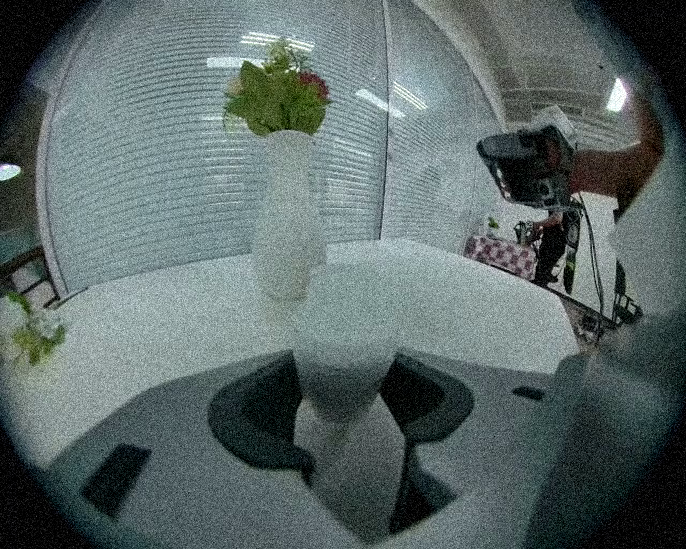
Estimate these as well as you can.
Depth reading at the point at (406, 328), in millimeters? 186
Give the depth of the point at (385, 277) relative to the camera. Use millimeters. 314
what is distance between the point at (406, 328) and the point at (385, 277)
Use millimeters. 141
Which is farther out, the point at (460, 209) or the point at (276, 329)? point at (460, 209)
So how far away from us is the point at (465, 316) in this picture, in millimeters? 210
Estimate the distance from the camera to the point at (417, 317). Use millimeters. 206
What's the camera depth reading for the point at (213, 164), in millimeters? 274
